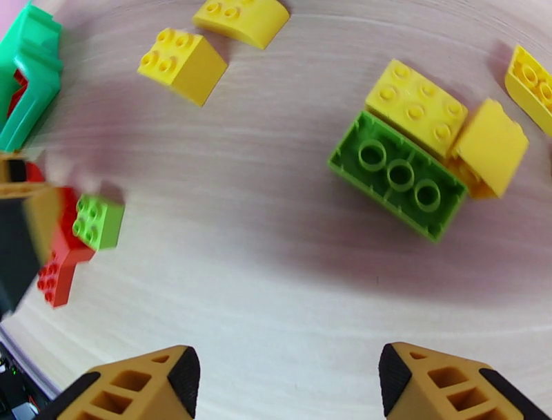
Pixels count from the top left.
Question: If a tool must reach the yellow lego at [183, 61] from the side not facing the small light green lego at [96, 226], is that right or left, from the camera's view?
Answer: right

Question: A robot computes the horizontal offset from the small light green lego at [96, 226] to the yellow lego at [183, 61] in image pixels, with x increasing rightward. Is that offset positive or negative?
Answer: positive

